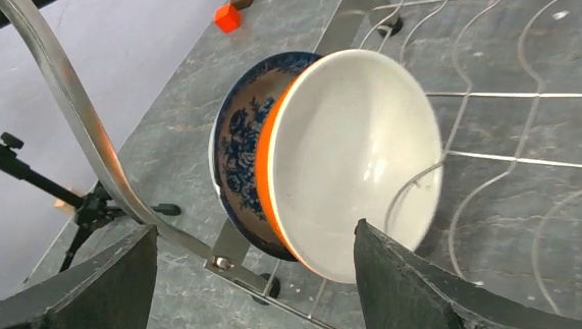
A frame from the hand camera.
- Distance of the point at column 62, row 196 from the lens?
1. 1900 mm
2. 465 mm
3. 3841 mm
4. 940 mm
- 2
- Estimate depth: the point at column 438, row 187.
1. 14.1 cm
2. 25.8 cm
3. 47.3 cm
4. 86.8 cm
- 2
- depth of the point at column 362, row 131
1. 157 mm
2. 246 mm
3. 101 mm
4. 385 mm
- 2
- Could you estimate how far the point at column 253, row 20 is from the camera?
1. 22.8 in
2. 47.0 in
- 1
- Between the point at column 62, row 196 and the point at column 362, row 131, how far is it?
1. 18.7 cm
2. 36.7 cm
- 2
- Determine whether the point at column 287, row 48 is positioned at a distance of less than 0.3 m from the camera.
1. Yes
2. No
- 2
